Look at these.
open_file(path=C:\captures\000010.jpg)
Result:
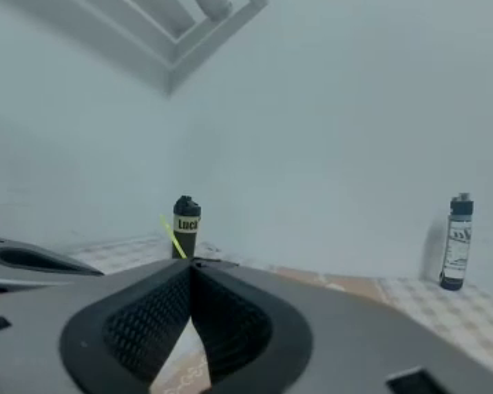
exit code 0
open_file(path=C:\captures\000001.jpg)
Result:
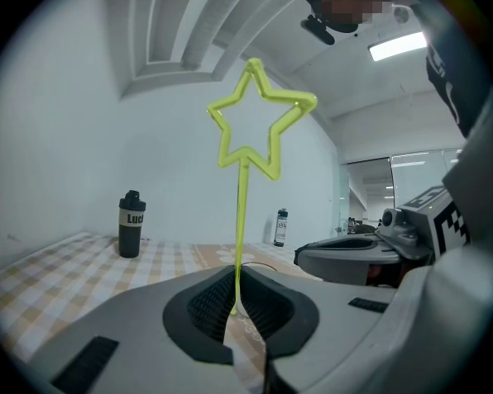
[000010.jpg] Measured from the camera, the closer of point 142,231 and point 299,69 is point 299,69.
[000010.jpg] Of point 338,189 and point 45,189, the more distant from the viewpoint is point 338,189.
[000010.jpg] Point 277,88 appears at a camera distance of 748 millimetres.
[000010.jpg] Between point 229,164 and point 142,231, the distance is 477 millimetres.
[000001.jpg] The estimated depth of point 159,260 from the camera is 336 millimetres.
